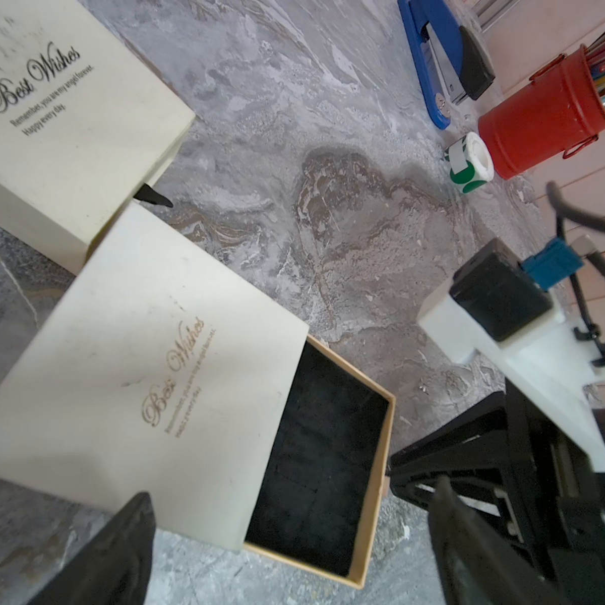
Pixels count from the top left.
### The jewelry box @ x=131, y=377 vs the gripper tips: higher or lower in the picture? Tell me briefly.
In the picture, the jewelry box @ x=131, y=377 appears higher than the gripper tips.

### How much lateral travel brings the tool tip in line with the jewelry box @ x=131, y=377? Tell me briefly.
Approximately 53 mm left.

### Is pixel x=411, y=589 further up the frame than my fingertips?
No.

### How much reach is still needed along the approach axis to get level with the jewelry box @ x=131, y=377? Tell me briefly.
Still 29 mm.

